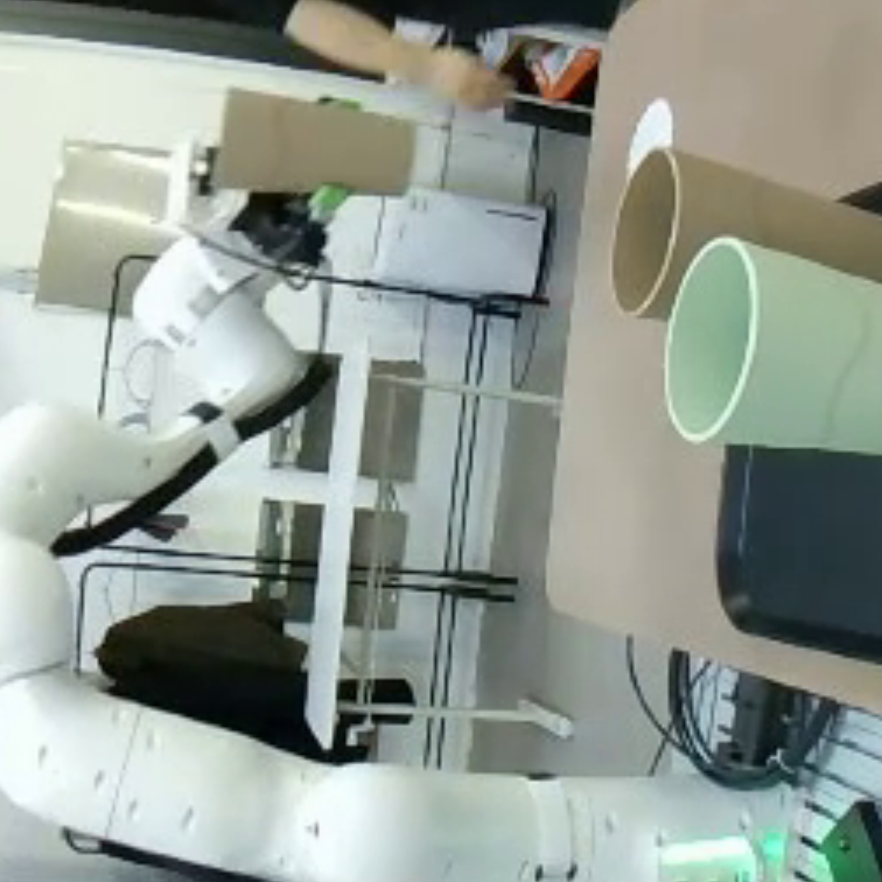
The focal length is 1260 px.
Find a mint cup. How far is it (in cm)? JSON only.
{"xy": [803, 355], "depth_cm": 48.4}
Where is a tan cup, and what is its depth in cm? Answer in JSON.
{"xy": [680, 204], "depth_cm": 55.6}
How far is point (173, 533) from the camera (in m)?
4.219
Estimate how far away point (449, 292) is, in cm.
435.4
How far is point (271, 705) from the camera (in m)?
4.092
